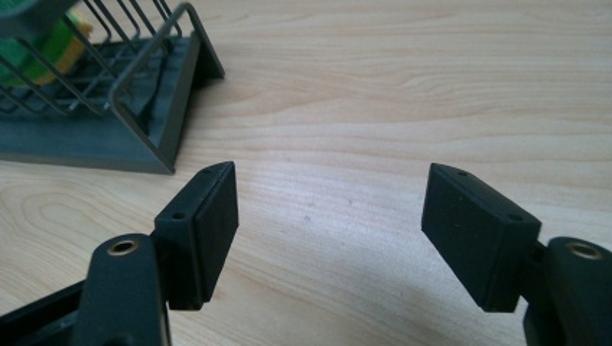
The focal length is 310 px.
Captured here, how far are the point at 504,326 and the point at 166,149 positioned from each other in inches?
7.47

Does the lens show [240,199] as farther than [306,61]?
No

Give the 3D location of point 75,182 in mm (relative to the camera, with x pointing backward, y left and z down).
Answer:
(-213, 157, 7)

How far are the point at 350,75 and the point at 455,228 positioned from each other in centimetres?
15.4

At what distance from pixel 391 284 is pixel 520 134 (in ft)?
0.335

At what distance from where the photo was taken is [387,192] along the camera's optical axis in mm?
157

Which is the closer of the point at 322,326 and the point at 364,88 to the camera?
the point at 322,326

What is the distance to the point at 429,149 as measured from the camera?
0.166 metres

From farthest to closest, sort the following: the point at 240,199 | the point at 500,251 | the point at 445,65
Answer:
the point at 445,65
the point at 240,199
the point at 500,251

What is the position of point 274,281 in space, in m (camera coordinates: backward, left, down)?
(-0.145, 0.014, 0.050)

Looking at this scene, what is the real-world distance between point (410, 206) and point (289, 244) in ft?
0.200

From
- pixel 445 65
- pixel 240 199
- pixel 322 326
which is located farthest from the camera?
pixel 445 65

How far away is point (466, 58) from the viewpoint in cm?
19.8

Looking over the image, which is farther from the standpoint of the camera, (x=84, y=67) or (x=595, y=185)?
(x=84, y=67)

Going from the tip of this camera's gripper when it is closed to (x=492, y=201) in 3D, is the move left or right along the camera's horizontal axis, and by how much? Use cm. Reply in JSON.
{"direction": "right", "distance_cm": 3.5}

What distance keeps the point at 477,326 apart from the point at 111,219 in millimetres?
196

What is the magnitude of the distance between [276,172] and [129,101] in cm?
10.5

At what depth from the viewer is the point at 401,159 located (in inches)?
6.54

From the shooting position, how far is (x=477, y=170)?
0.153 meters

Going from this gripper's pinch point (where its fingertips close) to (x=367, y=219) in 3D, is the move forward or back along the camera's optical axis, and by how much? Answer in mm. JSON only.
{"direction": "forward", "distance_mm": 39}

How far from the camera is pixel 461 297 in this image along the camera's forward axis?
124 millimetres

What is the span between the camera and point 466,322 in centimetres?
11.9

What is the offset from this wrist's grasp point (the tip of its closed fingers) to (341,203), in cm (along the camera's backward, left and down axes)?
(-4.7, -0.9, 0.9)

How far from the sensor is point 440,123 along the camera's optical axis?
174mm

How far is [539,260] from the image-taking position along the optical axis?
0.218 ft

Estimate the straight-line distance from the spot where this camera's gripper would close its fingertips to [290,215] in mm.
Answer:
54

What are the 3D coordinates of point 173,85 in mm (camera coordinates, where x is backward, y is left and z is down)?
(-198, 83, -55)
